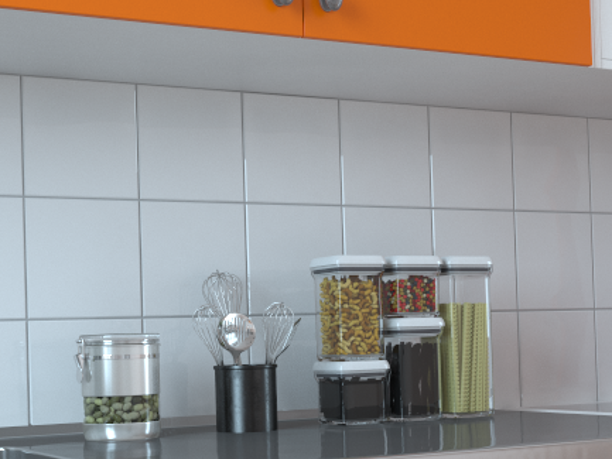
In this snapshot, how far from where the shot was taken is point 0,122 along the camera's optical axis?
6.20 feet

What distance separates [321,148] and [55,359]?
59 cm

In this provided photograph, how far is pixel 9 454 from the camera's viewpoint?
1655mm

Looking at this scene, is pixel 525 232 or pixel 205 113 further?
pixel 525 232

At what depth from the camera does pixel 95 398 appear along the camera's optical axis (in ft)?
5.66

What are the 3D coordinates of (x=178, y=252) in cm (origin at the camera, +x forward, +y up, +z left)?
(201, -4, 20)

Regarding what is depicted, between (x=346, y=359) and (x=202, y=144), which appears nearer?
(x=346, y=359)

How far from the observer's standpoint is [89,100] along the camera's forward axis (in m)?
1.96

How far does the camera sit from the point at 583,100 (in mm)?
2290

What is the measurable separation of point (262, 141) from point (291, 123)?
0.22 ft

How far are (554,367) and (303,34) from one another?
0.94 meters

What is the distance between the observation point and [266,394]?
1.83 m

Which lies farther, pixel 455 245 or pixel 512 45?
pixel 455 245

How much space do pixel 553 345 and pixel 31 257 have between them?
3.34 feet

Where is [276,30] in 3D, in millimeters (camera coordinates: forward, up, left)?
(1722, 269, 41)

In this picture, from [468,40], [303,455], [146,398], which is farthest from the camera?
[468,40]

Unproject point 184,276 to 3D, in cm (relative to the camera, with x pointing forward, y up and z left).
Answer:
(201, -8, 20)

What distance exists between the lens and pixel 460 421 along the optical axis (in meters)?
1.91

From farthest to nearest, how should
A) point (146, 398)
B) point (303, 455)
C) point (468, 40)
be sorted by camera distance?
1. point (468, 40)
2. point (146, 398)
3. point (303, 455)

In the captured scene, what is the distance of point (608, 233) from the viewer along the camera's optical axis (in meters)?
2.46

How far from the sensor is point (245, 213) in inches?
81.9

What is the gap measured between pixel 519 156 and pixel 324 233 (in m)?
0.45

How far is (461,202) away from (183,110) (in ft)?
1.85
